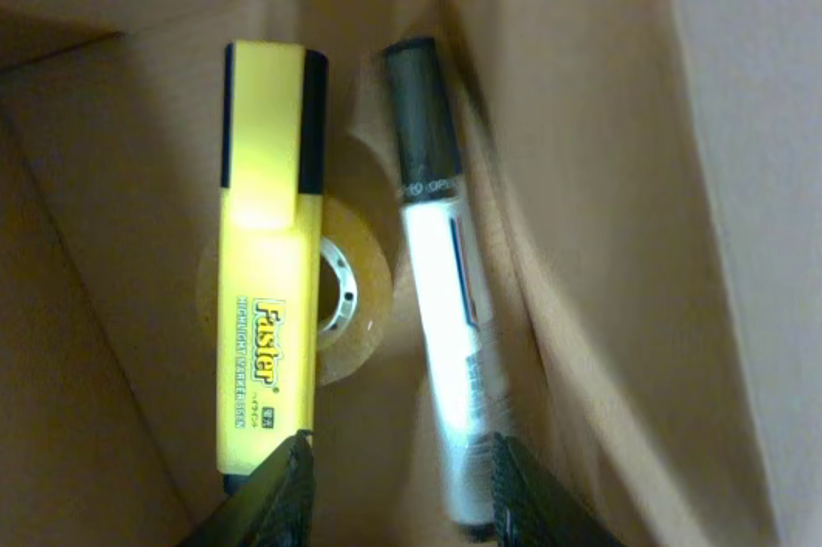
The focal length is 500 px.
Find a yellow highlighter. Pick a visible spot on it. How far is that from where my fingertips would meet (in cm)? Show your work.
Where the fingertips would meet: at (403, 460), depth ≈ 9.5 cm
Yellow highlighter: at (274, 71), depth ≈ 11.6 cm
Ahead = object depth − fingertip depth = 11.6 − 9.5 = 2.1 cm
Right of the fingertips ≈ -3.0 cm
Down from the fingertips ≈ -8.2 cm
Distance = √(ahead² + right² + down²) = √(2.1² + (-3.0)² + (-8.2)²) = 9.0 cm
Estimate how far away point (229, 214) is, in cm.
12.1
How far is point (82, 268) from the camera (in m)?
0.152
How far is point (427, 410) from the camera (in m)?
0.167
